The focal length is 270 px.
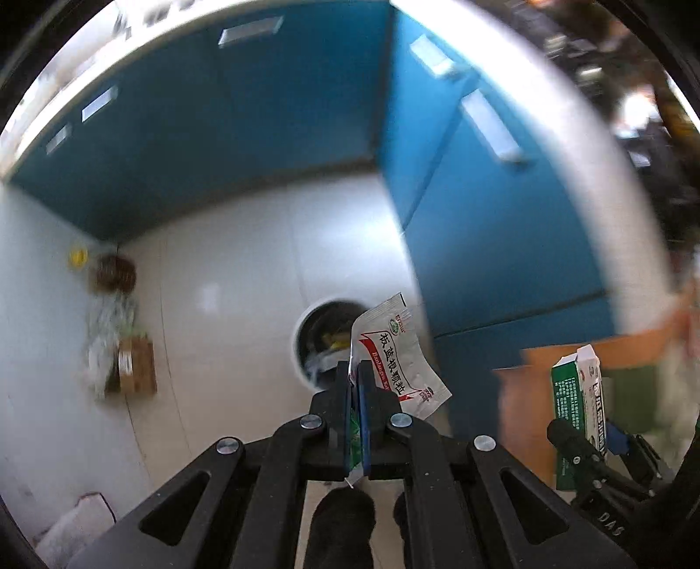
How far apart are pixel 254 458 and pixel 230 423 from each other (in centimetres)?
92.0

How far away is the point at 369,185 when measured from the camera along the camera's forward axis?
100.7 cm

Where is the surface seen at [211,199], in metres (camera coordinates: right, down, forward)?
(-0.555, -0.399, 0.913)

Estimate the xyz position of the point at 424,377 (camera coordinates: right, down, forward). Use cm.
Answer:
(4.2, 4.5, 14.2)

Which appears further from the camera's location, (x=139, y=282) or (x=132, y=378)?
(x=139, y=282)

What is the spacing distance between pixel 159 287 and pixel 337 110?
94.1cm

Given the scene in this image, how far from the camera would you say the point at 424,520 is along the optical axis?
4.0 cm

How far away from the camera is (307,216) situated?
0.971 meters

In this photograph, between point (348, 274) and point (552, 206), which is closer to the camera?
point (552, 206)

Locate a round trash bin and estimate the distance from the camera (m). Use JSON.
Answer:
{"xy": [322, 325], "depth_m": 0.741}

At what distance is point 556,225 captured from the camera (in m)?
0.224

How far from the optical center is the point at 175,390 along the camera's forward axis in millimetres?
807

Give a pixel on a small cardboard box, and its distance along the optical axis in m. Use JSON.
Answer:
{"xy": [134, 366], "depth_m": 0.698}

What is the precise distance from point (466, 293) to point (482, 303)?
59 mm

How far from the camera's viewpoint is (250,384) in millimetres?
834

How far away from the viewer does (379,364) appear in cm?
12.8

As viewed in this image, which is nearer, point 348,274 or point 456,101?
point 456,101

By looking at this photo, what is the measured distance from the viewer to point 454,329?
58.2cm

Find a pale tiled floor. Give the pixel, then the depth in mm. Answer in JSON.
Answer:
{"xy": [226, 279], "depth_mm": 907}

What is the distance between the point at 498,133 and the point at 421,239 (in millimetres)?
424

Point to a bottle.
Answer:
(114, 274)

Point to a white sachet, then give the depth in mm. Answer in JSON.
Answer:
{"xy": [393, 355], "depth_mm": 133}
